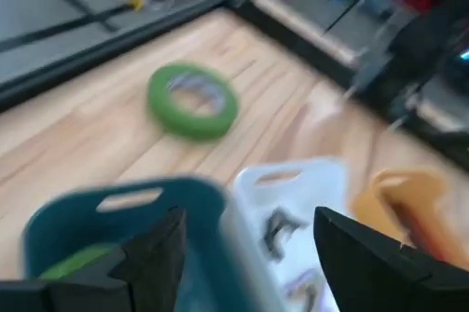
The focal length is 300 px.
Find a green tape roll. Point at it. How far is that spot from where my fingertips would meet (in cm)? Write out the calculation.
Where the fingertips would meet: pixel (253, 223), depth: about 11.0 cm
Green tape roll: pixel (176, 75), depth: about 40.4 cm
Ahead = object depth - fingertip depth = 40.4 - 11.0 = 29.4 cm
Right of the fingertips: about -7.5 cm
Down from the fingertips: about -14.6 cm
Total distance = sqrt(ahead^2 + right^2 + down^2) = sqrt(29.4^2 + (-7.5)^2 + (-14.6)^2) = 33.7 cm
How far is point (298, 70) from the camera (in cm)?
57.9
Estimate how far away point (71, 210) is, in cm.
20.7
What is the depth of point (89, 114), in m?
0.348
